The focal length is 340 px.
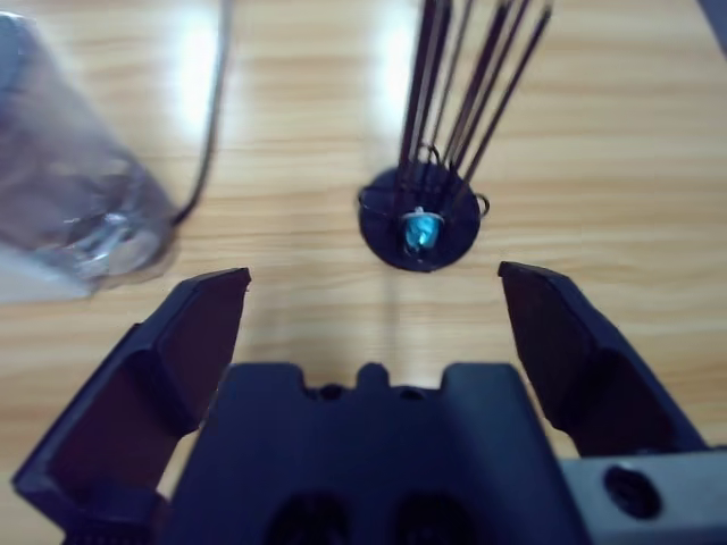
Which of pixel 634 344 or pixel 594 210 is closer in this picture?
pixel 634 344

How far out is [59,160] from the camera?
175 millimetres

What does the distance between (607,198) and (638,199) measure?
0.105 feet

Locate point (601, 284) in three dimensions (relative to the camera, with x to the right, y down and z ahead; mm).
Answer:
(203, -3, 299)

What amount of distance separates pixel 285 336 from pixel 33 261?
0.175 m

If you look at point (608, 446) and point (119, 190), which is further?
point (119, 190)

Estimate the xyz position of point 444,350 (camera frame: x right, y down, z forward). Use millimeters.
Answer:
(60, 52, 279)

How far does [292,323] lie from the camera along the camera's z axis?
0.283 meters

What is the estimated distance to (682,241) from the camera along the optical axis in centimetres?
31.3

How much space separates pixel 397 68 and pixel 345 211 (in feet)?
0.597

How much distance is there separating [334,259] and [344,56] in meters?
0.240

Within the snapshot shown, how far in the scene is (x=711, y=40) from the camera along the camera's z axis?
1.288 feet

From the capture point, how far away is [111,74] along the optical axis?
357 mm

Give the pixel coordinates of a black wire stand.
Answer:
(420, 221)

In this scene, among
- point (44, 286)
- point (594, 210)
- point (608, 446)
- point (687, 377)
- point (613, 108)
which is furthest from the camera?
point (613, 108)

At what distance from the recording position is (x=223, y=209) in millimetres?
313

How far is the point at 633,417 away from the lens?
6.5 cm

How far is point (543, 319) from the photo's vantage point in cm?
9.1
